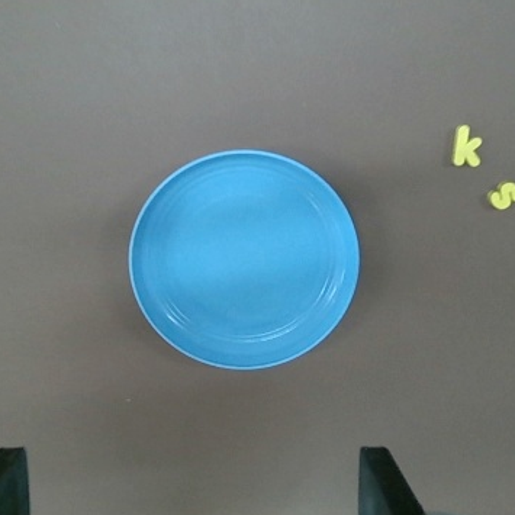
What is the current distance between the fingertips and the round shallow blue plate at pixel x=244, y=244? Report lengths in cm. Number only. 33.9
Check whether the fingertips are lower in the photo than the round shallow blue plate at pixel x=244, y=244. yes
